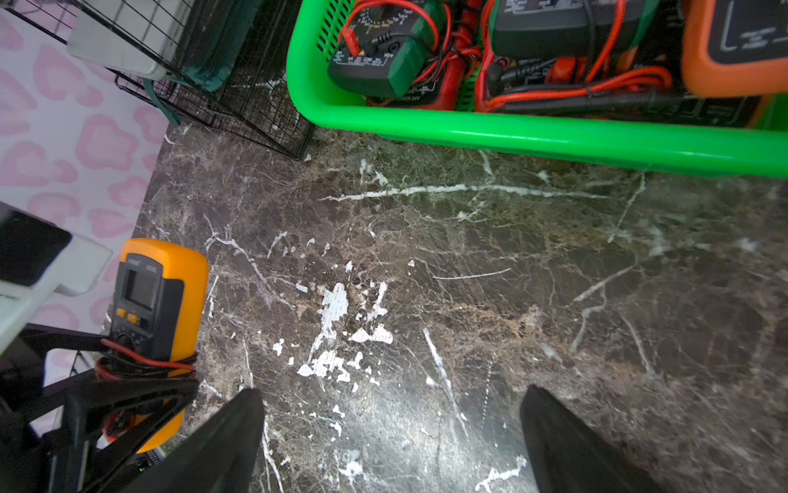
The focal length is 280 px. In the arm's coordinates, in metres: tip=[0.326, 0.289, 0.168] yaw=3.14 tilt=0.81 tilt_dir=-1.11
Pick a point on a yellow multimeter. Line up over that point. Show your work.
Yellow multimeter: at (162, 271)
Spot straight below the gripper: (470, 355)
Gap right in the picture ≈ -0.179 m
Gap up in the picture ≈ 0.056 m
Picture right, in the arm's axes = (cos(yaw), sin(yaw)) = (cos(3.14), sin(3.14)) = (-1.000, 0.002)
Picture up, in the arm's axes = (-sin(yaw), cos(yaw)) = (-0.002, -1.000)
Move = gap right · picture right + gap up · picture up = -0.179 · (-1.000, 0.002) + 0.056 · (-0.002, -1.000) = (0.179, -0.056) m
Target = tip + move = (0.326, 0.289) + (0.179, -0.056) = (0.505, 0.233) m
Length of the move = √(0.179² + (-0.056)²) = 0.188 m
Lined up before the move (within 0.02 m)? 0.188 ≥ 0.02, so no
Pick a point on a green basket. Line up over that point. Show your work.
Green basket: at (644, 146)
Spot straight below the gripper: (470, 355)
Gap right in the picture ≈ 0.099 m
Gap up in the picture ≈ 0.097 m
Picture right, in the arm's axes = (cos(yaw), sin(yaw)) = (cos(3.14), sin(3.14)) = (-1.000, 0.002)
Picture up, in the arm's axes = (-sin(yaw), cos(yaw)) = (-0.002, -1.000)
Move = gap right · picture right + gap up · picture up = 0.099 · (-1.000, 0.002) + 0.097 · (-0.002, -1.000) = (-0.099, -0.097) m
Target = tip + move = (0.326, 0.289) + (-0.099, -0.097) = (0.227, 0.192) m
Length of the move = √((-0.099)² + (-0.097)²) = 0.139 m
Lined up before the move (within 0.02 m)? 0.139 ≥ 0.02, so no
